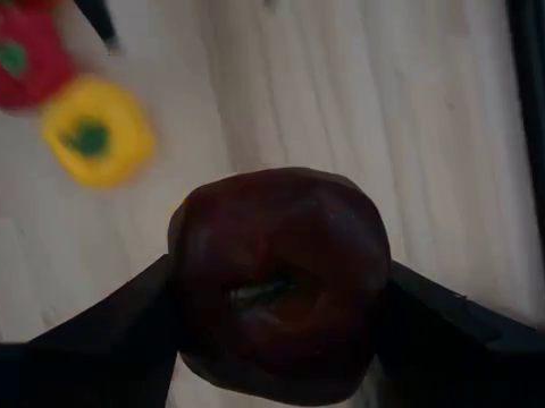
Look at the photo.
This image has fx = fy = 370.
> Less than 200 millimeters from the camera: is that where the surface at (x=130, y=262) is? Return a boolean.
False
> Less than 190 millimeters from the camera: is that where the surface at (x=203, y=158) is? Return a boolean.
False
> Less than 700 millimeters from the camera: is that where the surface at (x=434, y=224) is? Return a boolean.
True
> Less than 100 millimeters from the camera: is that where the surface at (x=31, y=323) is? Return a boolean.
False
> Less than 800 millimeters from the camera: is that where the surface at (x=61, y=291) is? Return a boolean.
True
